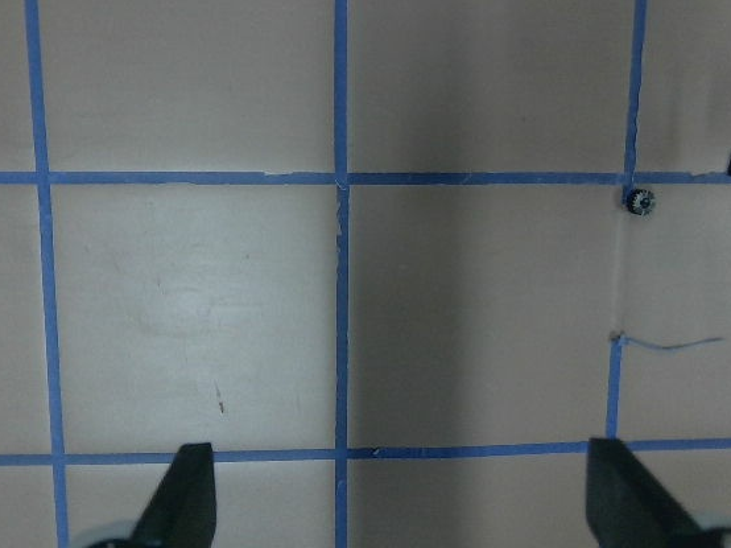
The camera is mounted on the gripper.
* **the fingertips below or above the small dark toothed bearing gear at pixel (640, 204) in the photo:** Below
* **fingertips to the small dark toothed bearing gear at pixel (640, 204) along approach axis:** 14.4 inches
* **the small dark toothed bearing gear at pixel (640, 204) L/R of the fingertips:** Right
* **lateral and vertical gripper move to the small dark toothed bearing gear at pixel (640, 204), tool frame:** Right by 9.1 inches, up by 1.6 inches
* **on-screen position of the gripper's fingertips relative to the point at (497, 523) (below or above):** Above
